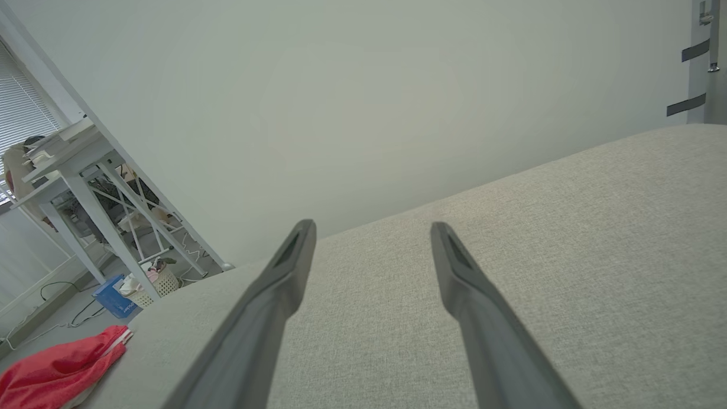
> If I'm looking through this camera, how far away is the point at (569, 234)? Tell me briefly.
In this image, the depth of the point at (569, 234) is roughly 0.283 meters.
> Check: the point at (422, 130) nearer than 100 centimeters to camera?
Yep
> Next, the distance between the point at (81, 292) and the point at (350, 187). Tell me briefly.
The distance of the point at (81, 292) from the point at (350, 187) is about 2.993 meters.
